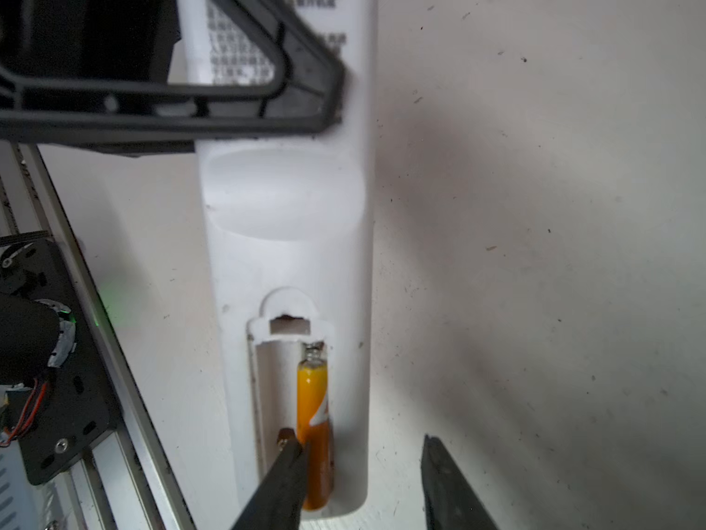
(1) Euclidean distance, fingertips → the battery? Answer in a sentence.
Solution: The battery is located 0.7 in from the end effector's fingertips.
